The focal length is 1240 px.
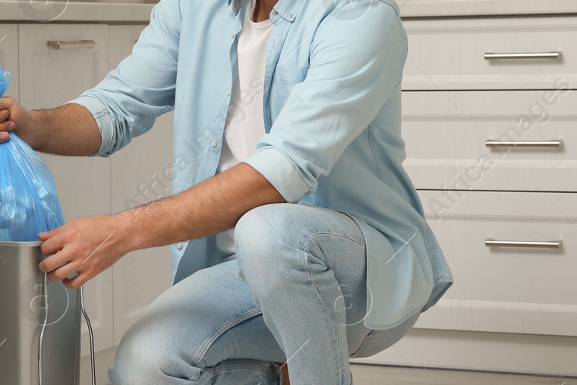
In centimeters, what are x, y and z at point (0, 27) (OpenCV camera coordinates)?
(-58, -33, 244)

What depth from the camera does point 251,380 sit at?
2027 millimetres

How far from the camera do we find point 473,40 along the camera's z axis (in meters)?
2.96

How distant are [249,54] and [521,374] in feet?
4.38

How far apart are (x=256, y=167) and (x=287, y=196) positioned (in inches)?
2.4

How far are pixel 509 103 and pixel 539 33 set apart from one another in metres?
0.17

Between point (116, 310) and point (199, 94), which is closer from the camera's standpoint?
point (199, 94)

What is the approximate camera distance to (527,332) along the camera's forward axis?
300 centimetres

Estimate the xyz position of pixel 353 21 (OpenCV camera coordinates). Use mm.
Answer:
(98, -260, 1894)

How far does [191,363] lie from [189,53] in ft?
1.75

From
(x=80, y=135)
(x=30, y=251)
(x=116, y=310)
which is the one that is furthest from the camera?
(x=116, y=310)

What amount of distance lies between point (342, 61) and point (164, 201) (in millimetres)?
340

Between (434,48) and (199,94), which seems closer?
(199,94)

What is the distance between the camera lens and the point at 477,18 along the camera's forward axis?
9.66 feet

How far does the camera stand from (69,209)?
2.62m

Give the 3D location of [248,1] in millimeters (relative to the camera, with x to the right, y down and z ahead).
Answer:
(-67, -323, 2096)

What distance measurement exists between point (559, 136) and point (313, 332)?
4.12 feet

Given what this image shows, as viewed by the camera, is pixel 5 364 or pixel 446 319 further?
pixel 446 319

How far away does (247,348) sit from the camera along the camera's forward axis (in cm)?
201

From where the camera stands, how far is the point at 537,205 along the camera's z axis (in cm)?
296

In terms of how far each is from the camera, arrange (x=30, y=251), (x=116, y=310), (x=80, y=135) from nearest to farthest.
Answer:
(x=30, y=251) < (x=80, y=135) < (x=116, y=310)

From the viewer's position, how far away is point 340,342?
75.4 inches

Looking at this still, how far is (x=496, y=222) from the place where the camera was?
3.00m
